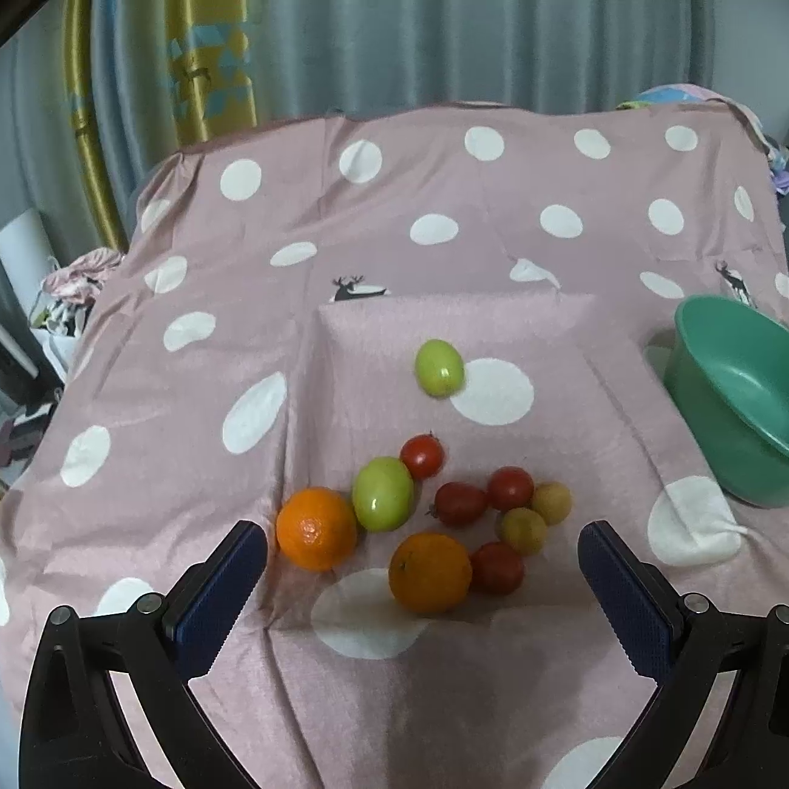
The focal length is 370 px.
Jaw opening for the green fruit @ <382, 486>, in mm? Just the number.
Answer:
35
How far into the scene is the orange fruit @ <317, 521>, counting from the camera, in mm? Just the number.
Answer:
183
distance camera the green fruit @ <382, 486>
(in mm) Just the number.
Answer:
205
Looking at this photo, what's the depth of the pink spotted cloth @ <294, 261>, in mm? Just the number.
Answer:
459
